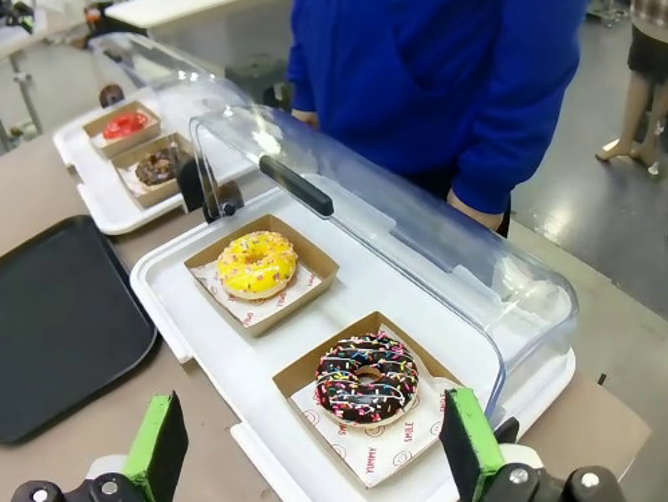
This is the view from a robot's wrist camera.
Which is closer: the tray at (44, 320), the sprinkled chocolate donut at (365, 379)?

the sprinkled chocolate donut

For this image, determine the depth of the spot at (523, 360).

11.7 inches

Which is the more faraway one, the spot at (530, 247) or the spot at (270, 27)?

the spot at (270, 27)

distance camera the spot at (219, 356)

19.6 inches

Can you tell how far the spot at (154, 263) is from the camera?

23.1 inches

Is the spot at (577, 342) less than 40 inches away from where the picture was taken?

no

